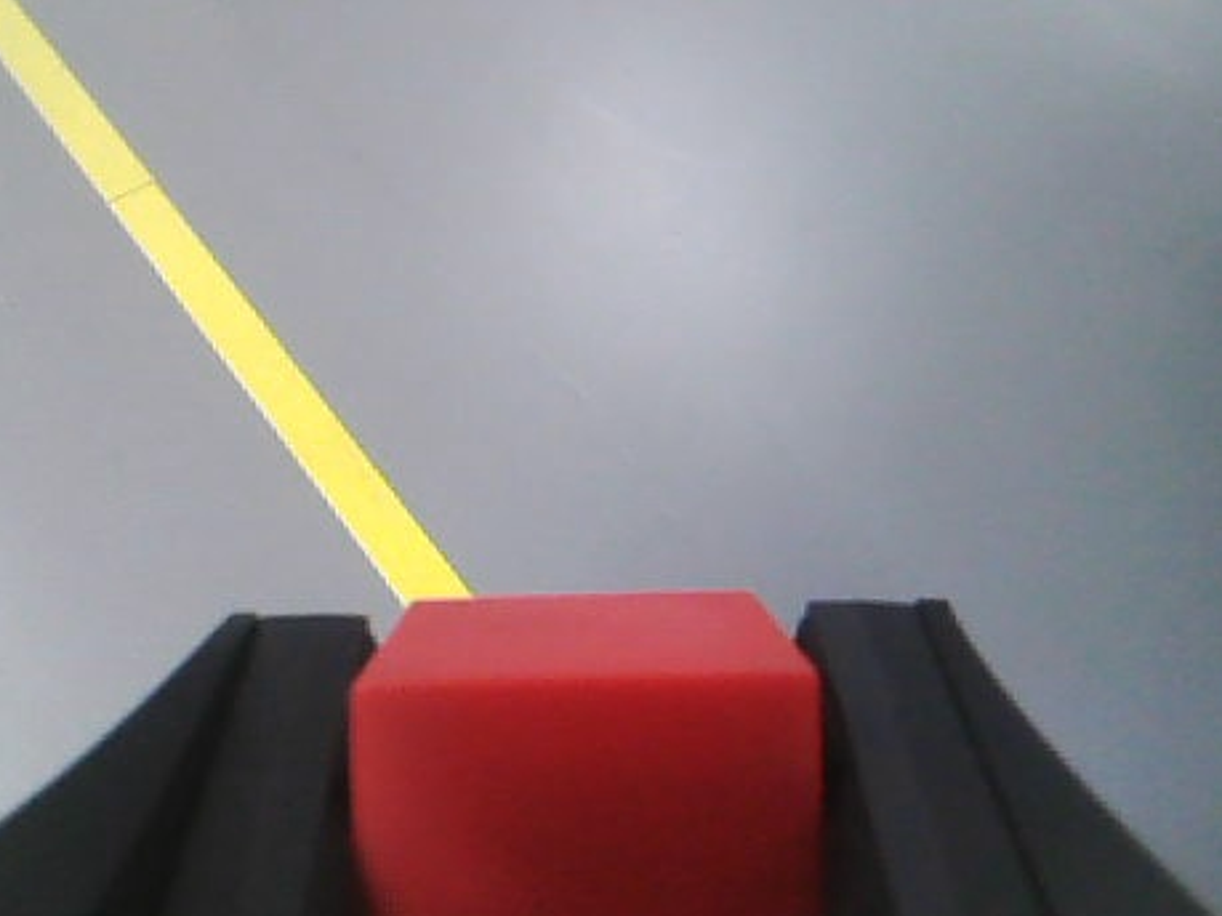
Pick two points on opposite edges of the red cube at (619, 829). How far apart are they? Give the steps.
Actual size ≈ 3.6 cm
Edge pixels: (355, 832), (821, 827)
Size in the image = √((821 − 355)² + (832 − 827)²) = 466 px
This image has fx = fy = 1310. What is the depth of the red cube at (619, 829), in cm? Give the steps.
Depth = focal length × actual size ÷ size in the image = 1310 × 3.6 ÷ 466 = 10.1 cm
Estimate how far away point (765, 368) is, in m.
1.317
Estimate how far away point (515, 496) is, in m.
1.223
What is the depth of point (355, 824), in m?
0.100
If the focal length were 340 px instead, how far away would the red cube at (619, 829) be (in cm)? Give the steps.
Depth = focal length × actual size ÷ size in the image = 340 × 3.6 ÷ 466 = 2.6 cm
